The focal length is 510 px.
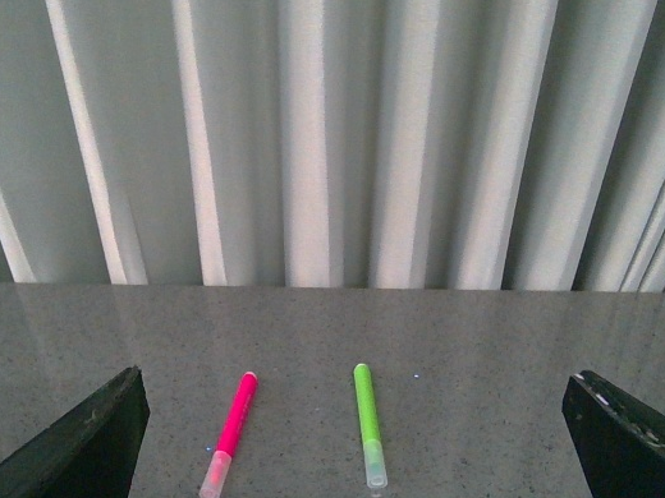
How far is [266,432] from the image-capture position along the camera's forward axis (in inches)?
17.17

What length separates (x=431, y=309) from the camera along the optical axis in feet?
2.064

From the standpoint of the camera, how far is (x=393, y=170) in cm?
60.0

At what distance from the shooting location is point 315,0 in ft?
1.653

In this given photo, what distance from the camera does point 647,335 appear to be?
589 mm

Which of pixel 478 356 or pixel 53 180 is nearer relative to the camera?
pixel 478 356

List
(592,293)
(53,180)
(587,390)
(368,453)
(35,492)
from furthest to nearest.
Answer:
(592,293)
(53,180)
(368,453)
(587,390)
(35,492)

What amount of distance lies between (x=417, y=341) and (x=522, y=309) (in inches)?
6.21

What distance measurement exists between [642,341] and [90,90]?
2.175 ft

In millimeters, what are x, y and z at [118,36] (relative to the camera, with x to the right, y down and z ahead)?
(-229, -228, 539)

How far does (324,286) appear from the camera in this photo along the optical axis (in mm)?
672

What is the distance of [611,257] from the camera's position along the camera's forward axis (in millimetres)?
644

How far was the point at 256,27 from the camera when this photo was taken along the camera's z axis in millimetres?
560

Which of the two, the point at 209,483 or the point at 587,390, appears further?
the point at 209,483

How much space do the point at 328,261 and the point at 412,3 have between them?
304 millimetres

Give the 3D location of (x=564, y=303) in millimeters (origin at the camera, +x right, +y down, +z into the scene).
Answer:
(290, 69, 648)

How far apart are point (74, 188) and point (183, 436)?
1.217 feet

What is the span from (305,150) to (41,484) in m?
0.539

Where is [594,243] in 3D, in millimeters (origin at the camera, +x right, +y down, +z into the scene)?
(327, -7, 654)

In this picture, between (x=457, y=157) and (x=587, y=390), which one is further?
(x=457, y=157)

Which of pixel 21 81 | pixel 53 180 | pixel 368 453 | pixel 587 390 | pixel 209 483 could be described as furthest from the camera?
pixel 53 180

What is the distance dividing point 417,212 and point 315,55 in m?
0.214

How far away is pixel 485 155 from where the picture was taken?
23.34 inches
